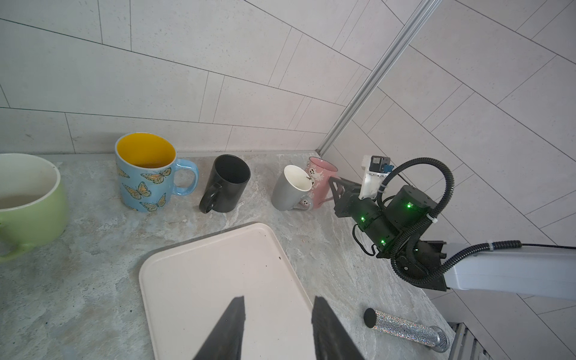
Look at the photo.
The distance from the camera to point x=70, y=292 is 11 in.
Of point x=287, y=270 and point x=213, y=294, nearest the camera position is point x=213, y=294.
The distance from the camera to point x=418, y=294 is 24 in.
